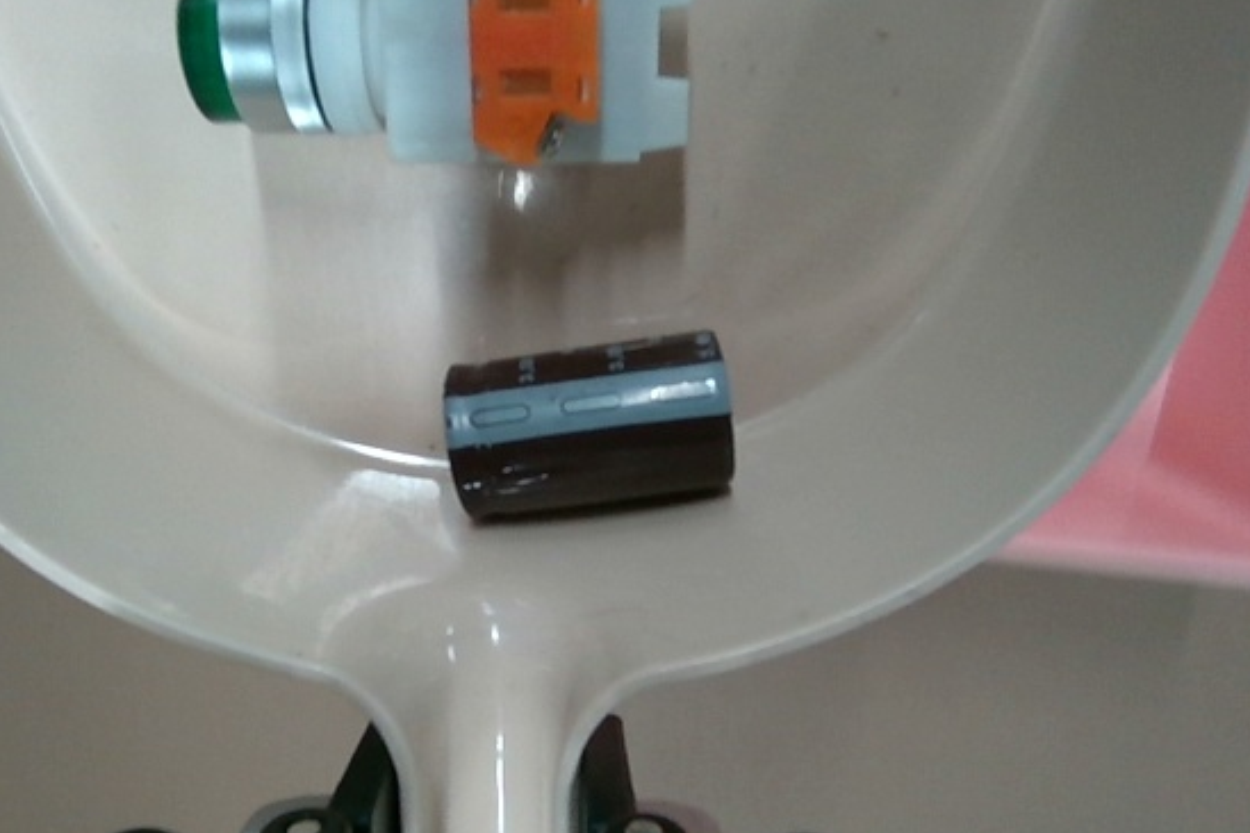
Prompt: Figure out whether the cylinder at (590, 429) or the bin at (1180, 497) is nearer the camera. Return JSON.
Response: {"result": "cylinder"}

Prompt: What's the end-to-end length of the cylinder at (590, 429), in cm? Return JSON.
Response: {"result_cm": 5.4}

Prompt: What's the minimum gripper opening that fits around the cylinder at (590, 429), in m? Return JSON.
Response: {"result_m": 0.031}

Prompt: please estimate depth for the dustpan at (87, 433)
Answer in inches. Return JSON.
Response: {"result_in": 6.2}

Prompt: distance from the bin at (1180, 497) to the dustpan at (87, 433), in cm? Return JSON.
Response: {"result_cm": 36.8}

